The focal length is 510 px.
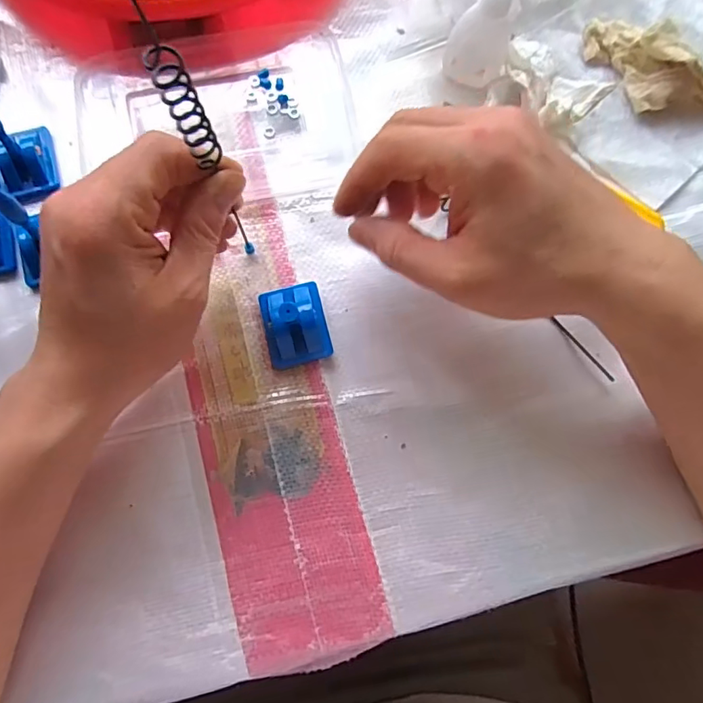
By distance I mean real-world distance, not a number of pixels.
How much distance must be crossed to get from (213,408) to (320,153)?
0.169m

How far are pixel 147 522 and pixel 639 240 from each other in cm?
25.8

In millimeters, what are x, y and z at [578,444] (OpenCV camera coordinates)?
(119, 50, 288)

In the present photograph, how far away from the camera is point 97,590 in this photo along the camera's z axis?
0.792 ft

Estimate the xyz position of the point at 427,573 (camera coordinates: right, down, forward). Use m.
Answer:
(0.037, 0.111, 0.263)

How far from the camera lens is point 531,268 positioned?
0.692 feet

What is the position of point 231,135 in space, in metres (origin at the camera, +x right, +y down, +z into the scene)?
(-0.076, -0.135, 0.311)

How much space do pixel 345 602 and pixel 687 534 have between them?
0.573ft

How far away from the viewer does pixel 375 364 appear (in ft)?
0.942

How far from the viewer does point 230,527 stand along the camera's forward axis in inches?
10.22

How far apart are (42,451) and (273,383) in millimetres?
119

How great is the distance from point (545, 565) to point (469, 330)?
0.126 metres

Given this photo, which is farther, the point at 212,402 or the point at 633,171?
the point at 633,171

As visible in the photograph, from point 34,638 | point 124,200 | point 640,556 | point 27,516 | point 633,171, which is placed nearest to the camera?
point 124,200

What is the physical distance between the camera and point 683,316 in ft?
0.705

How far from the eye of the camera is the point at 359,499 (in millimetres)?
267

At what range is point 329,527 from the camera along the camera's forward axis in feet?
0.861

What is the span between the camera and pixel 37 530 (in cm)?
21.2

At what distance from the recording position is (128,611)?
243mm

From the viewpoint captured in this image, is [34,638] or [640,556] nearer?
[34,638]

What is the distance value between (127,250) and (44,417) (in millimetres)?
76

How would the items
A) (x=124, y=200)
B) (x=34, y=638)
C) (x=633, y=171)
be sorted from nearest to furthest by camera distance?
(x=124, y=200)
(x=34, y=638)
(x=633, y=171)

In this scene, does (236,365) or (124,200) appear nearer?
(124,200)
